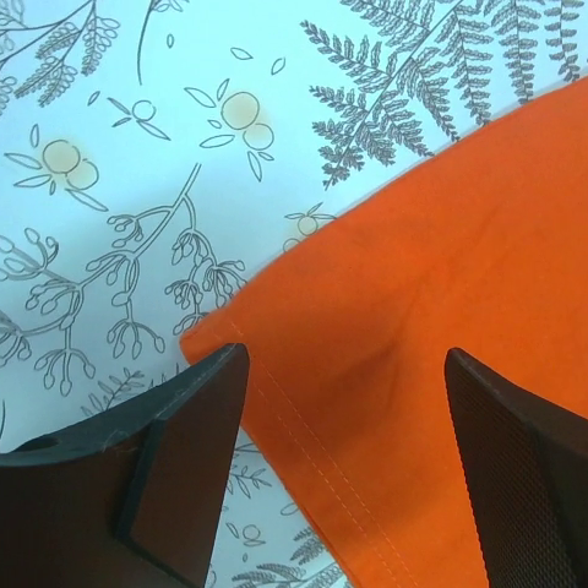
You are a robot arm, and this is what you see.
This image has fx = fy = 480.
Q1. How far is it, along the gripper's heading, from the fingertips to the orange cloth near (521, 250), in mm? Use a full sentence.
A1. The gripper's remaining advance to be level with the orange cloth near (521, 250) is 48 millimetres.

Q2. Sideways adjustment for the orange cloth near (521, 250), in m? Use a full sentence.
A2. The left/right displacement of the orange cloth near (521, 250) relative to the tool tip is 0.067 metres to the right.

